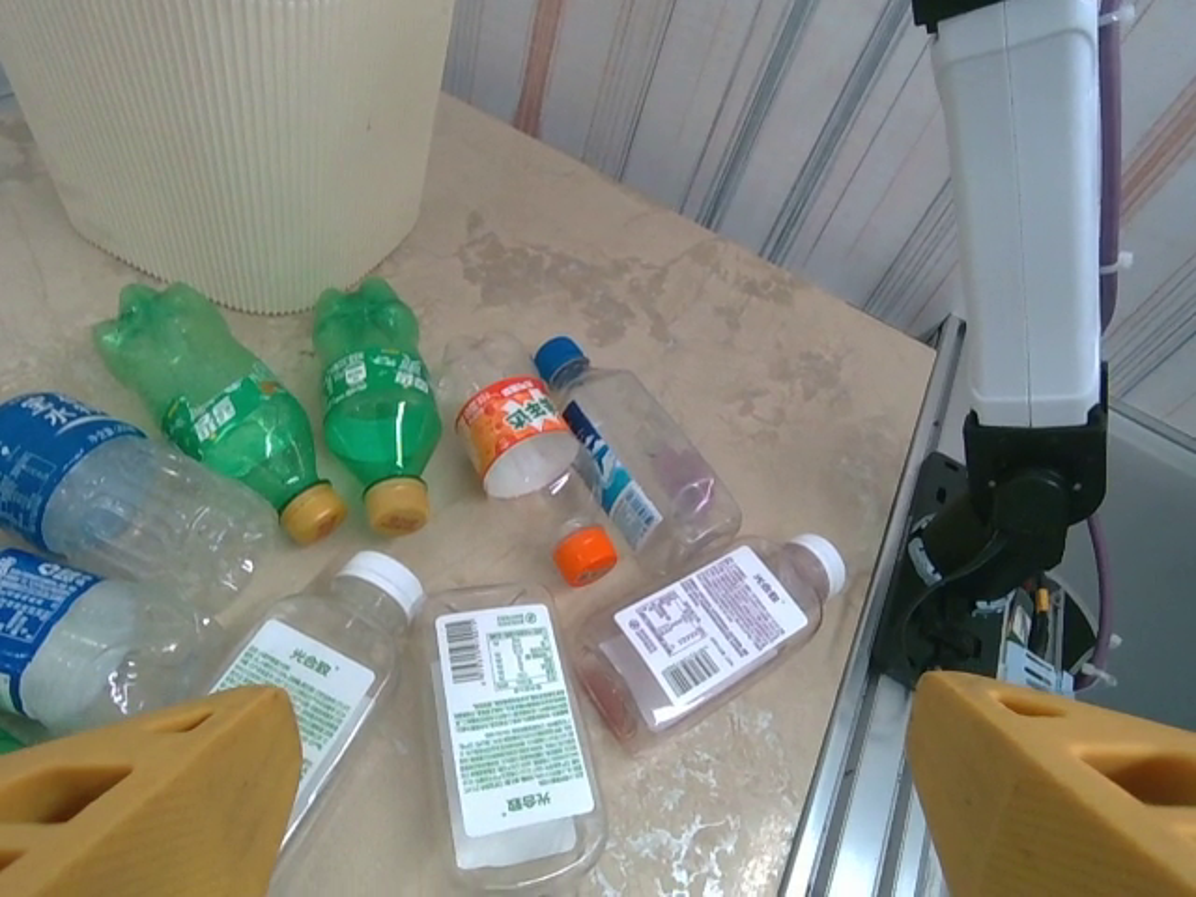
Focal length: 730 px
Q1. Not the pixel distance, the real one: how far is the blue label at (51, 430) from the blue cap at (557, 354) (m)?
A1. ~0.263 meters

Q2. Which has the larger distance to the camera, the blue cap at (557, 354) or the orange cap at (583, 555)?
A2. the blue cap

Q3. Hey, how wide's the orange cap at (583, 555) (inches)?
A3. ~1.2 inches

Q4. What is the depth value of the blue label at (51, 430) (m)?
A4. ~0.311 meters

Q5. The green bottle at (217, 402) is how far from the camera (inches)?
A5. ~13.9 inches

